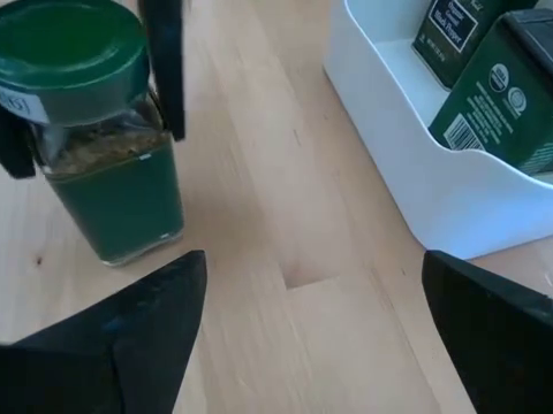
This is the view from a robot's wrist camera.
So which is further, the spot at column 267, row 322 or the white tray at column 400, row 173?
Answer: It's the white tray at column 400, row 173.
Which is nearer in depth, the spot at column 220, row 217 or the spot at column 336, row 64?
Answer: Closer: the spot at column 220, row 217
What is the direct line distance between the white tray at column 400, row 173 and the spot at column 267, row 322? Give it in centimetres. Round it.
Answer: My estimate is 10 centimeters.
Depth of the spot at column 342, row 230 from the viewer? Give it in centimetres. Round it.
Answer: 20 centimeters from the camera.
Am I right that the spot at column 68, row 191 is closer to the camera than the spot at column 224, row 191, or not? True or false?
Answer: True.
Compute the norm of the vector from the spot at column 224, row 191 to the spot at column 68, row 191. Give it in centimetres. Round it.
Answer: ~9 centimeters
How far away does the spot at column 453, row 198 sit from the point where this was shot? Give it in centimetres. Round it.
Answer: It's 16 centimeters away.
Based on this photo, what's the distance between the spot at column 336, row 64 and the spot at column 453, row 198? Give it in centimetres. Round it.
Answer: Around 13 centimeters.
